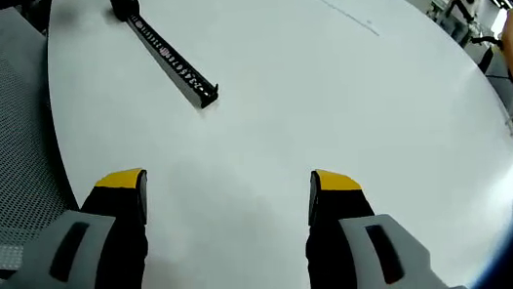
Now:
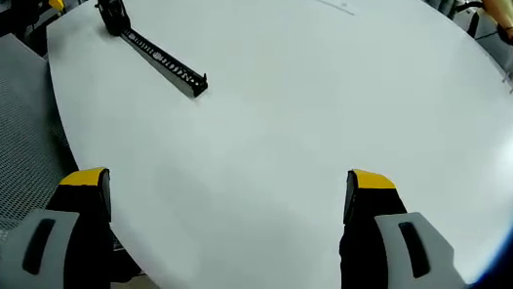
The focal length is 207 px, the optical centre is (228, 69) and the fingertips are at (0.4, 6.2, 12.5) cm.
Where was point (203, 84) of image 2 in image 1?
[213, 95]
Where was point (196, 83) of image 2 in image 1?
[205, 93]
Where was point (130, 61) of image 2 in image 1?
[134, 52]
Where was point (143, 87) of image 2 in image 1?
[145, 86]
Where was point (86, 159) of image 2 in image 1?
[76, 161]
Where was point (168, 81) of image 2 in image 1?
[173, 84]
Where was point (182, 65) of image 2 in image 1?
[192, 69]
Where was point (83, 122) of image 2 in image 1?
[76, 116]
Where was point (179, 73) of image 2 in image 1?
[187, 77]
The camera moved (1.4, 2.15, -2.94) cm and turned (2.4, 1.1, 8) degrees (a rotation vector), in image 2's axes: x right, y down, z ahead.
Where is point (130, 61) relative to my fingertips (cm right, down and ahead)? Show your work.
Same point in image 1: (134, 52)
Lens distortion: too large to triangulate
Estimated depth ≈ 31.9 cm
Right of the camera ≈ -16.4 cm
Down from the camera ≈ -1.5 cm
Offset = (right, down, depth) − fingertips = (-16.4, -1.5, 31.9) − (0.4, 6.2, 12.5) = (-16.8, -7.7, 19.4) cm
Between the fingers? no
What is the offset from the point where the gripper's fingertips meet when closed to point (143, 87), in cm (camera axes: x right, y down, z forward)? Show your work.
Same point in image 1: (145, 86)
Lens distortion: small
With the camera's turn undone = (145, 86) rotated by (-2.4, -1.1, -8) degrees = (144, 107)
Disparity in y = 107 − 87 = 20 px
Pixels from centre = 107 − 69 = 38 px
Depth = (focal length × move down − pixels from centre × move ahead) / disparity = (207 × 2.15 − 38 × (-2.94)) / 20 = (445.05 − (-111.72)) / 20 = 556.77 / 20 = 27.8 cm
Right of the camera ≈ -12.1 cm
Down from the camera ≈ 2.5 cm
Offset = (right, down, depth) − fingertips = (-12.1, 2.5, 27.8) − (0.4, 6.2, 12.5) = (-12.5, -3.7, 15.3) cm
Between the fingers? no
